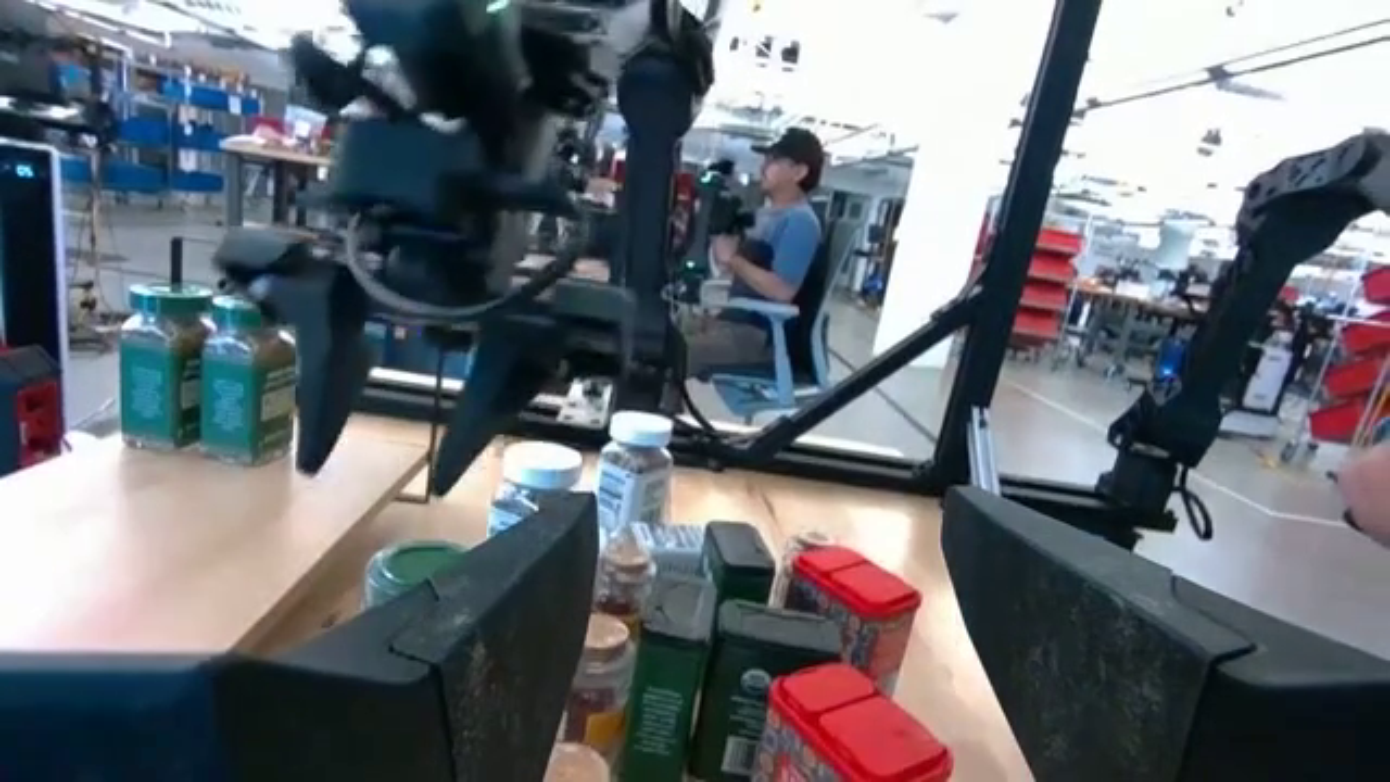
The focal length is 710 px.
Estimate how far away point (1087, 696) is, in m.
0.073
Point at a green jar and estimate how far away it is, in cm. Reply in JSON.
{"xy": [402, 565], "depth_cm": 27.5}
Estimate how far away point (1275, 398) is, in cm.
491.2
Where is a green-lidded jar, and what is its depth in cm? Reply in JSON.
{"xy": [166, 326], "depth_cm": 45.7}
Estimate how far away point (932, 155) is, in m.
4.184
